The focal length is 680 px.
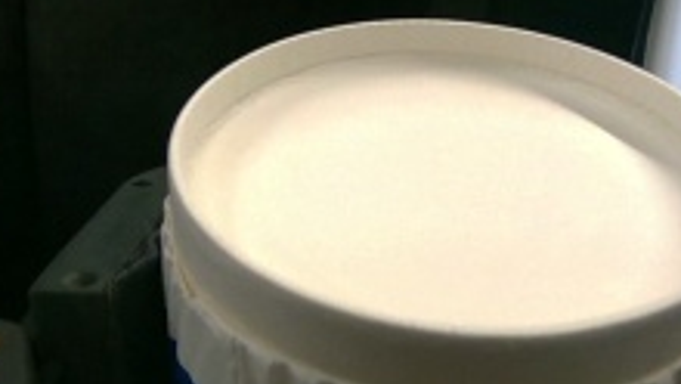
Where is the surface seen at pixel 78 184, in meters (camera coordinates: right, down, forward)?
(-0.494, -0.016, 1.289)

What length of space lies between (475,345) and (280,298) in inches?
0.66

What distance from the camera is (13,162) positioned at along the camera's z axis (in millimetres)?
1212

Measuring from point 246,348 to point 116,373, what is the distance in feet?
0.073

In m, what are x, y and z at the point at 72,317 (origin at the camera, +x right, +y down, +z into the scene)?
(-0.029, 0.013, 0.073)

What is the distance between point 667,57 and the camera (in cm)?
167.2

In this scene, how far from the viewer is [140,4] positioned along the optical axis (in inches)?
48.04

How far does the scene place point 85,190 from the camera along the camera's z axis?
4.259ft

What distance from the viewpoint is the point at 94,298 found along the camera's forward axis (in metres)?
0.072

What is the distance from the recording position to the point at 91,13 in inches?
46.77

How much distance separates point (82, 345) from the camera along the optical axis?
7.4 cm

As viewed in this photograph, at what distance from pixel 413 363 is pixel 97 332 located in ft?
0.121

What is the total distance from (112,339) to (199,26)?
1280 millimetres

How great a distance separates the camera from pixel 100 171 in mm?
1302

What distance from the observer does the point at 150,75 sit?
1.278 metres

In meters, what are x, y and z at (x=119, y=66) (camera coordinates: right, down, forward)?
(-0.407, -0.232, 1.246)
